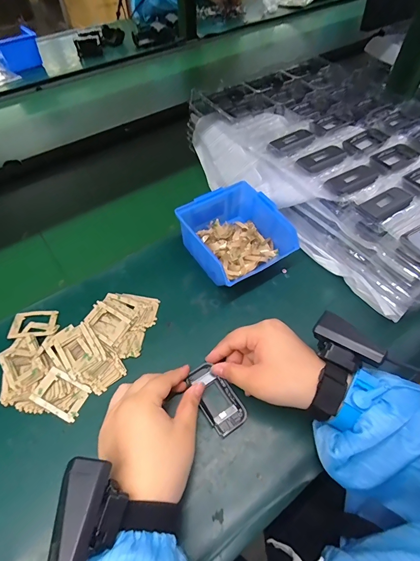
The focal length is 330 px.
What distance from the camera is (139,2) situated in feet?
3.60

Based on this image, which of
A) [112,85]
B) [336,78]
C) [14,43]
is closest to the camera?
[336,78]

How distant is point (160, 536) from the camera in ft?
0.80

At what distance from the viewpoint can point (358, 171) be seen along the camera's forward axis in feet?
1.48

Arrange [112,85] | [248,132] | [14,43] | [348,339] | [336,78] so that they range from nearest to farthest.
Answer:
[348,339], [248,132], [336,78], [14,43], [112,85]

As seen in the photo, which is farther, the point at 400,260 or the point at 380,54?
the point at 380,54

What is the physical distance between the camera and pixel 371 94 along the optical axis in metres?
0.58

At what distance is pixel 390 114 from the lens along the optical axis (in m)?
0.55

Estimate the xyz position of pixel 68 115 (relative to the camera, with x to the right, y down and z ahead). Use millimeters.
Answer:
(-443, -515, 1019)

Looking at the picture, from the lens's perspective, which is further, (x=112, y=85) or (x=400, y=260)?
(x=112, y=85)

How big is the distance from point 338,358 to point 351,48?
30.89 inches

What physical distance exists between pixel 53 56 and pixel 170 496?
3.459 feet

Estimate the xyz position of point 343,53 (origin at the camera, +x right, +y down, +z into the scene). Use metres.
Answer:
(0.324, -0.548, 0.787)

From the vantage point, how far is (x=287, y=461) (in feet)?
1.09

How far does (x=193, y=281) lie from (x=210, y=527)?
0.28 metres

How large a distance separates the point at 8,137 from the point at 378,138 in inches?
41.09

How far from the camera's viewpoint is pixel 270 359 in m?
0.32

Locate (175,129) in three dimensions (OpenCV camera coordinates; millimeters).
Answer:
(-73, -316, 681)

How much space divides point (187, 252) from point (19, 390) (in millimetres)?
270

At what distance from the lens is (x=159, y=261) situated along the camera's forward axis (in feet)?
1.54

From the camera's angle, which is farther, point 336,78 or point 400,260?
point 336,78

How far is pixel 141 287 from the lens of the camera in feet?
1.47

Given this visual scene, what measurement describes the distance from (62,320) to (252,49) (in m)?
1.10
